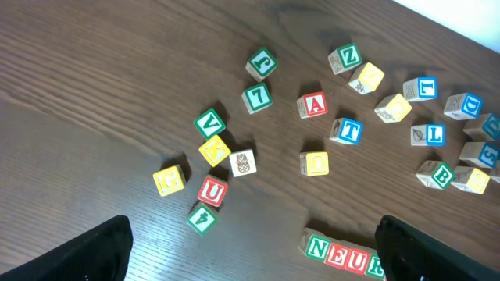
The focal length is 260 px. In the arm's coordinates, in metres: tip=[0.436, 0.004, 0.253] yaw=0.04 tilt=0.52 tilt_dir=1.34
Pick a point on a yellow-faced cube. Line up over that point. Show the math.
Yellow-faced cube: pixel (313, 159)
Spot straight below the gripper: (222, 173)
Error right in the picture ≈ 0.119 m
Error up in the picture ≈ 0.020 m
Picture right, in the arm's axes = (cos(yaw), sin(yaw)) = (cos(0.04), sin(0.04)) = (0.999, 0.040)
Picture up, in the arm's axes = (-sin(yaw), cos(yaw)) = (-0.040, 0.999)
Move = error right × picture right + error up × picture up = 0.119 × (0.999, 0.040) + 0.020 × (-0.040, 0.999) = (0.118, 0.025) m
Goal = tip + move = (0.436, 0.004) + (0.118, 0.025) = (0.554, 0.029) m
Length of the move = √(0.118² + 0.025²) = 0.121 m
Lined up already (within 0.02 m)? 0.121 ≥ 0.02, so no
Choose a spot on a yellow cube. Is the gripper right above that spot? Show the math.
Yellow cube: pixel (214, 151)
Spot straight below the gripper: (222, 173)
Error right in the picture ≈ -0.011 m
Error up in the picture ≈ 0.031 m
Picture right, in the arm's axes = (cos(yaw), sin(yaw)) = (cos(0.04), sin(0.04)) = (0.999, 0.040)
Picture up, in the arm's axes = (-sin(yaw), cos(yaw)) = (-0.040, 0.999)
Move = error right × picture right + error up × picture up = -0.011 × (0.999, 0.040) + 0.031 × (-0.040, 0.999) = (-0.012, 0.031) m
Goal = tip + move = (0.436, 0.004) + (-0.012, 0.031) = (0.424, 0.035) m
Length of the move = √((-0.012)² + 0.031²) = 0.033 m
Lined up (within 0.02 m)? 0.033 ≥ 0.02, so no
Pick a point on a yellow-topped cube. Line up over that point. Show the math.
Yellow-topped cube: pixel (369, 75)
Spot straight below the gripper: (222, 173)
Error right in the picture ≈ 0.199 m
Error up in the picture ≈ 0.137 m
Picture right, in the arm's axes = (cos(yaw), sin(yaw)) = (cos(0.04), sin(0.04)) = (0.999, 0.040)
Picture up, in the arm's axes = (-sin(yaw), cos(yaw)) = (-0.040, 0.999)
Move = error right × picture right + error up × picture up = 0.199 × (0.999, 0.040) + 0.137 × (-0.040, 0.999) = (0.193, 0.145) m
Goal = tip + move = (0.436, 0.004) + (0.193, 0.145) = (0.629, 0.149) m
Length of the move = √(0.193² + 0.145²) = 0.241 m
Lined up already (within 0.02 m)? 0.241 ≥ 0.02, so no
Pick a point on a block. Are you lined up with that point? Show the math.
Block: pixel (393, 108)
Spot straight below the gripper: (222, 173)
Error right in the picture ≈ 0.235 m
Error up in the picture ≈ 0.092 m
Picture right, in the arm's axes = (cos(yaw), sin(yaw)) = (cos(0.04), sin(0.04)) = (0.999, 0.040)
Picture up, in the arm's axes = (-sin(yaw), cos(yaw)) = (-0.040, 0.999)
Move = error right × picture right + error up × picture up = 0.235 × (0.999, 0.040) + 0.092 × (-0.040, 0.999) = (0.231, 0.101) m
Goal = tip + move = (0.436, 0.004) + (0.231, 0.101) = (0.667, 0.105) m
Length of the move = √(0.231² + 0.101²) = 0.252 m
Lined up (within 0.02 m)? 0.252 ≥ 0.02, so no
